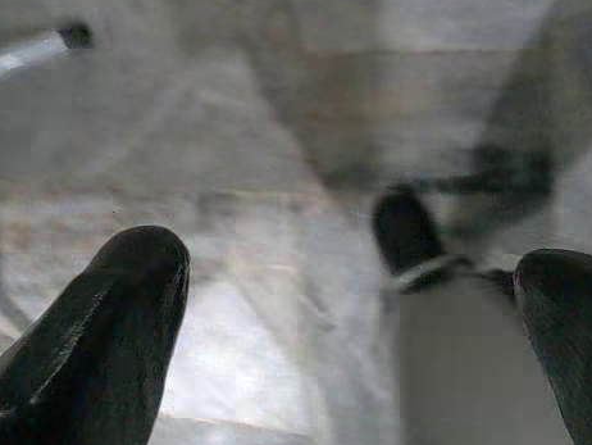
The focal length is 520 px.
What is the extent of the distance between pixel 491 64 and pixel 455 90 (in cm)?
4.6

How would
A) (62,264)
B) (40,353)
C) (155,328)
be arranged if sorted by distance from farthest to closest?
(62,264)
(155,328)
(40,353)

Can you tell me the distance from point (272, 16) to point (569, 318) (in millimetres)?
572

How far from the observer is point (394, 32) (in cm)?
57.0

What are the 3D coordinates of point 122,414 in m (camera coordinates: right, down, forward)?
(-0.024, 0.027, 0.072)

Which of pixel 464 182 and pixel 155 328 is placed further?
pixel 464 182

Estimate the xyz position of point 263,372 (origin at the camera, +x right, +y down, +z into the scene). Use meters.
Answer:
(-0.041, 0.188, 0.650)

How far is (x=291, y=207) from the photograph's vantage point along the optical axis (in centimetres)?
61.6

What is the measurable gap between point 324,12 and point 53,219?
0.427m

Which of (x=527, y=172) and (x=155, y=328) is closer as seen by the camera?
(x=155, y=328)

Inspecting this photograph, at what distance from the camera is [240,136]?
0.618 meters

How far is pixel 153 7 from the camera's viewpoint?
2.020ft

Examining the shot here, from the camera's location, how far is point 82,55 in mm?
642

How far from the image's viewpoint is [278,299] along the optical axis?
63.4cm

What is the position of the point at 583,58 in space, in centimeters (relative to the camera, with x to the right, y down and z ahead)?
(30.5, -17.4, 53.6)

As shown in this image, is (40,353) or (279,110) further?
(279,110)

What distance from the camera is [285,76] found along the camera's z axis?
598 mm

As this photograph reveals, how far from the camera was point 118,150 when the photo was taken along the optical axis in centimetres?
65.1

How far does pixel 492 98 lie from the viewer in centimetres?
56.0

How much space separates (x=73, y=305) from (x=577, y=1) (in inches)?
24.14

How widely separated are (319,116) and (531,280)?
0.520 meters

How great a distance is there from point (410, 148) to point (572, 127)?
174 millimetres

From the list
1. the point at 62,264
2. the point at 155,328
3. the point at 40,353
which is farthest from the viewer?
the point at 62,264
